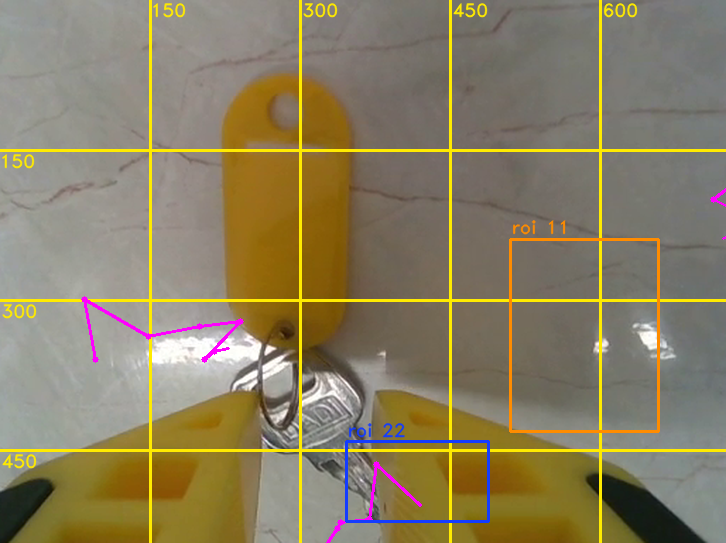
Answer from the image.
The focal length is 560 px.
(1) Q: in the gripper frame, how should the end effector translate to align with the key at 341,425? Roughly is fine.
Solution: right: 1 cm and down: 1 cm
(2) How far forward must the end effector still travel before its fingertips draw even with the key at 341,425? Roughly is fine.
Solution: approx. 1 cm
